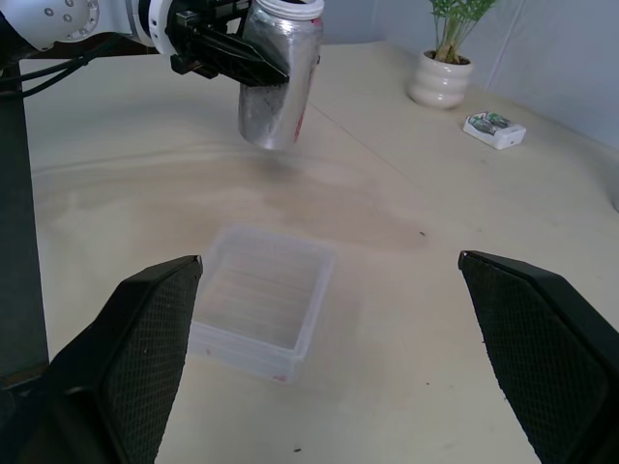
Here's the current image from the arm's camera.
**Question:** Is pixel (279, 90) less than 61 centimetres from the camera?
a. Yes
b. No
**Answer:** a

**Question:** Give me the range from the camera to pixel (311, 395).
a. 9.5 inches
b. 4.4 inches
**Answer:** a

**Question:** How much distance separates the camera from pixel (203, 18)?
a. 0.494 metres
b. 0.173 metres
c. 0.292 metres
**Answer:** c

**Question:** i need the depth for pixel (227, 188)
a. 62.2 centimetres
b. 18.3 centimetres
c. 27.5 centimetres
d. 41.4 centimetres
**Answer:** d

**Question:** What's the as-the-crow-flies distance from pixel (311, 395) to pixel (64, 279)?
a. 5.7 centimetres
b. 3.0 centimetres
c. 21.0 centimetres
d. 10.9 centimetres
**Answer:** c

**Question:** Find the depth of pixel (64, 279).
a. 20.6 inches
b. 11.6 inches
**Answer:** b

